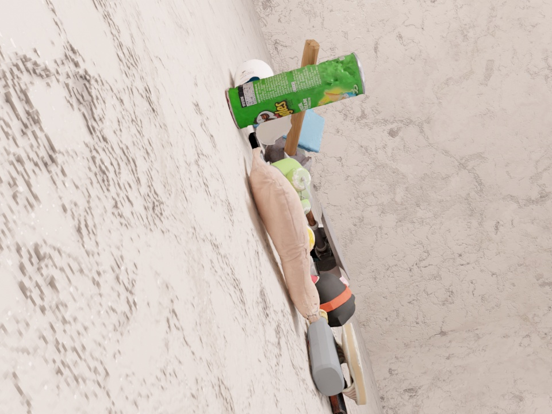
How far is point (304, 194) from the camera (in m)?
1.132
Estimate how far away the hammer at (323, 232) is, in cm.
110.2
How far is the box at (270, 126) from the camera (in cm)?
96.4
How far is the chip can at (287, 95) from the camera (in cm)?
87.3
